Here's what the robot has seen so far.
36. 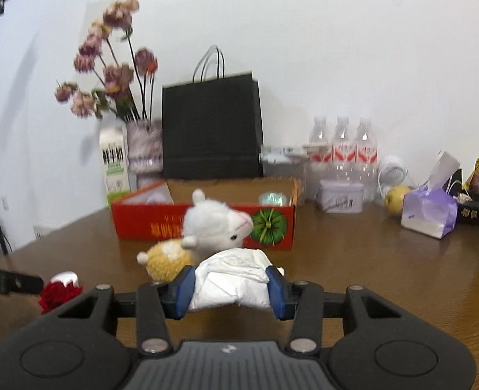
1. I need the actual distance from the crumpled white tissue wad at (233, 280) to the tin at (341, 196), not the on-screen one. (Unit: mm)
471
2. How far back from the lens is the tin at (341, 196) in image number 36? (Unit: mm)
528
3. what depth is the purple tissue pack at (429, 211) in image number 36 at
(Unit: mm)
366
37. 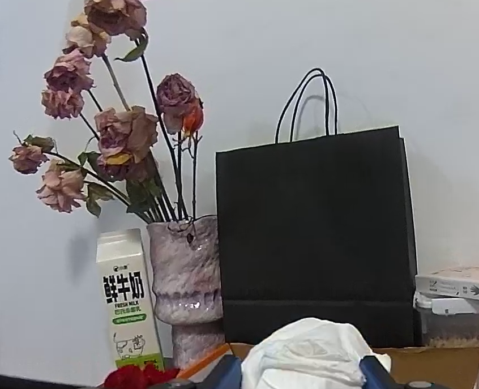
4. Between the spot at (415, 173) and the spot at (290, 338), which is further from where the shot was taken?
spot at (415, 173)
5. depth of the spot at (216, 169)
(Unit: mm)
562
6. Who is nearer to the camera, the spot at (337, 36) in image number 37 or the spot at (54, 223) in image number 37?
spot at (337, 36) in image number 37
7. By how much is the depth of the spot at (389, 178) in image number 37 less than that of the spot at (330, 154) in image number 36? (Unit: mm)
151
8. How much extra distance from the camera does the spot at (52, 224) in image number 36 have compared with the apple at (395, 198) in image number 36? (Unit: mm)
517
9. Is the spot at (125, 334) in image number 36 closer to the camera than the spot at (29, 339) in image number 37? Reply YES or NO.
YES
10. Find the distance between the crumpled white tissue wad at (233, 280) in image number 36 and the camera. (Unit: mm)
117
